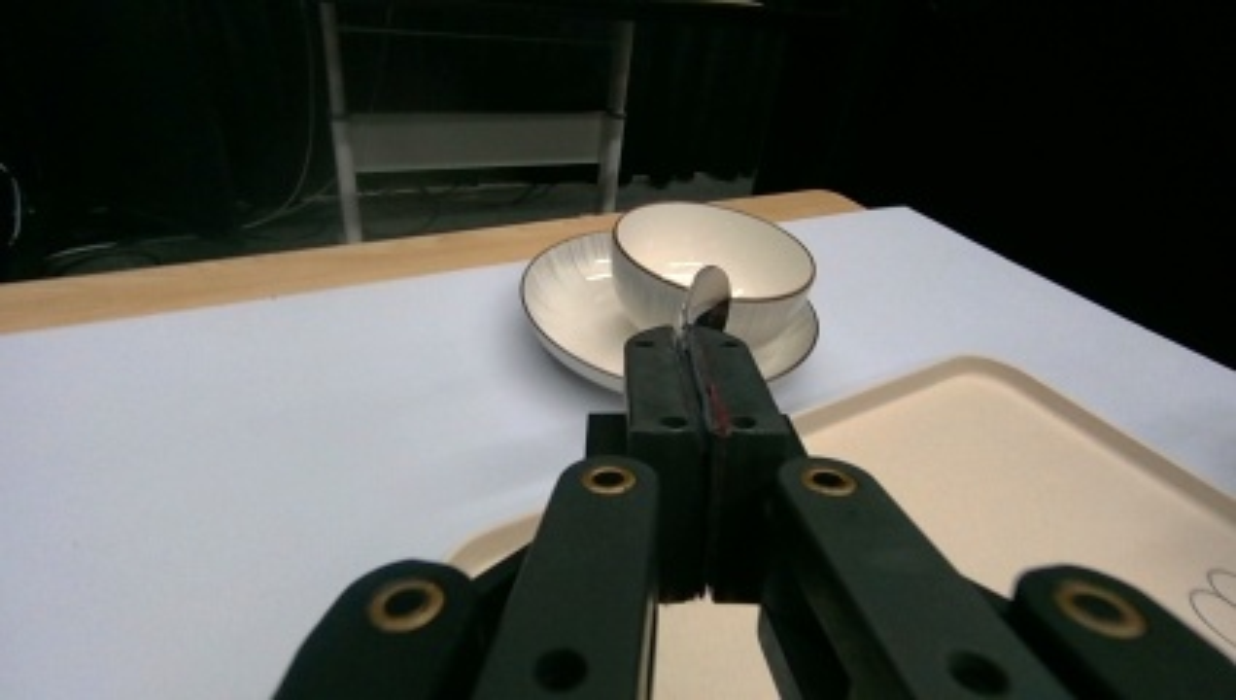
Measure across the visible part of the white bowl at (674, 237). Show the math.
Real span ≈ 11.2 cm
Edge pixels: (612, 256), (808, 287)
Span in pixels = √((808 − 612)² + (287 − 256)²) = 198 px
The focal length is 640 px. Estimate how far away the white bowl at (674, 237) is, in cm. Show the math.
Depth = focal length × real span / span in pixels = 640 × 11.2 / 198 = 36.2 cm
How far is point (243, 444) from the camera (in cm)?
29.1
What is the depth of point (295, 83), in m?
1.49
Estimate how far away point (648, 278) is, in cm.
32.0
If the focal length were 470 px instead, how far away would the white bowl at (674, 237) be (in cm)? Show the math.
Depth = focal length × real span / span in pixels = 470 × 11.2 / 198 = 26.6 cm
